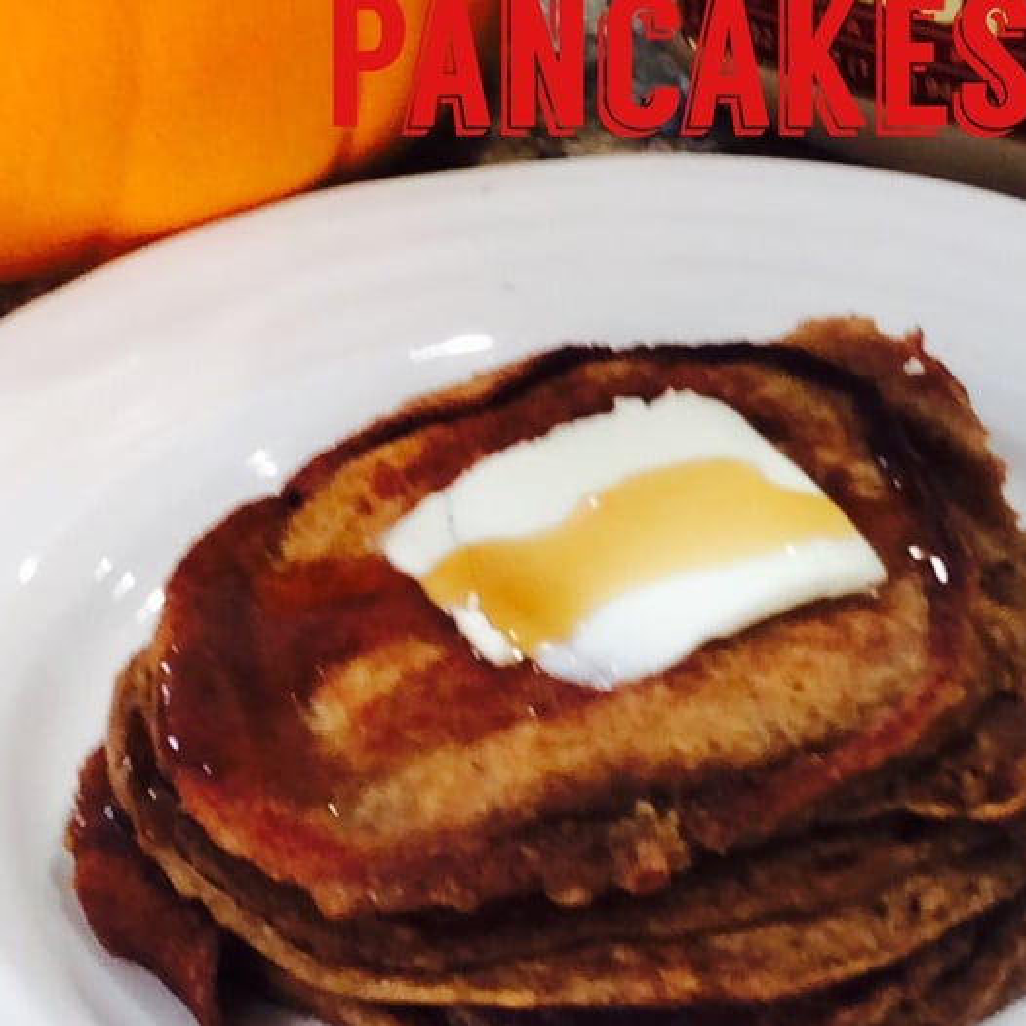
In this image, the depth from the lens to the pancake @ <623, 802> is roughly 39.1 centimeters.
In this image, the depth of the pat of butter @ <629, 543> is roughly 41.9 centimeters.
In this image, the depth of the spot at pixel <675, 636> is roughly 40.9 centimeters.
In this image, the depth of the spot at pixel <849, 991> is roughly 39.3 centimeters.
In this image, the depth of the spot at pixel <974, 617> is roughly 41.3 centimeters.
